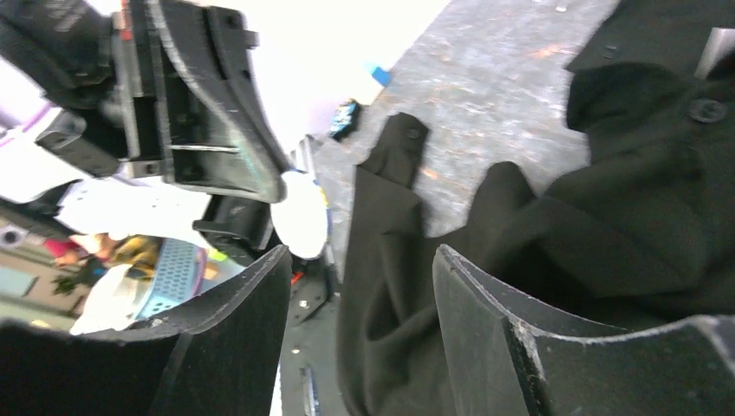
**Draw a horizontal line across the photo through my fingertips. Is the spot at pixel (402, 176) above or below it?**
In the photo, the spot at pixel (402, 176) is above the fingertips.

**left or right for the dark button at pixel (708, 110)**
Easy: right.

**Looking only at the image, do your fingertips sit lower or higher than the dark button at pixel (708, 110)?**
In the image, the fingertips appear lower than the dark button at pixel (708, 110).

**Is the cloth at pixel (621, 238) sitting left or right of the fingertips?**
I'm going with right.

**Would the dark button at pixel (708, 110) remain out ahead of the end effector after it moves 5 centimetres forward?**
yes

